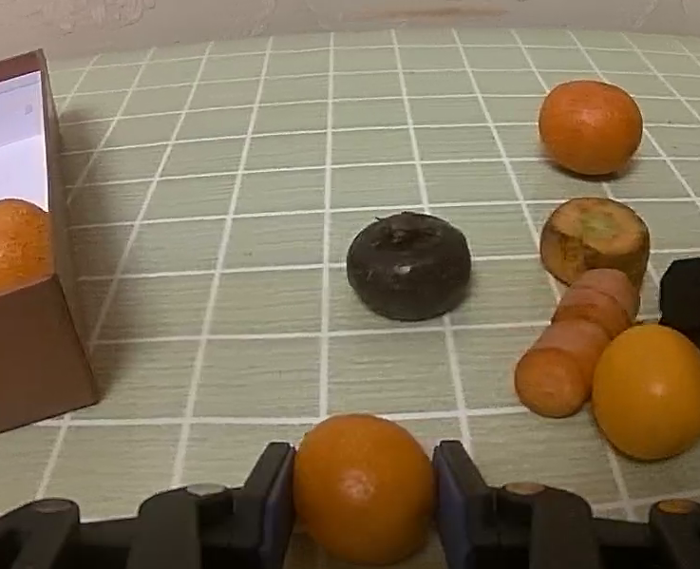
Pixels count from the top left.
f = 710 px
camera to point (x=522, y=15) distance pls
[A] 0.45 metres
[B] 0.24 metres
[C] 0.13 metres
A
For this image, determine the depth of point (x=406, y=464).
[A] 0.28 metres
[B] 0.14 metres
B
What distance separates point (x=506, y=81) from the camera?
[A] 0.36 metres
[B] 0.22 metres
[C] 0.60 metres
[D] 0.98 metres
A
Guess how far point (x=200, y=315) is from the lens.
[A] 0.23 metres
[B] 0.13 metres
A
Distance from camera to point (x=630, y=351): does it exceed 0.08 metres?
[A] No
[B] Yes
B
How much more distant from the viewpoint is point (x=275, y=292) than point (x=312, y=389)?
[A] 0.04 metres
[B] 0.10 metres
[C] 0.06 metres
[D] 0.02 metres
A
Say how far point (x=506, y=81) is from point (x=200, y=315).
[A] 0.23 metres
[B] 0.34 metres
A
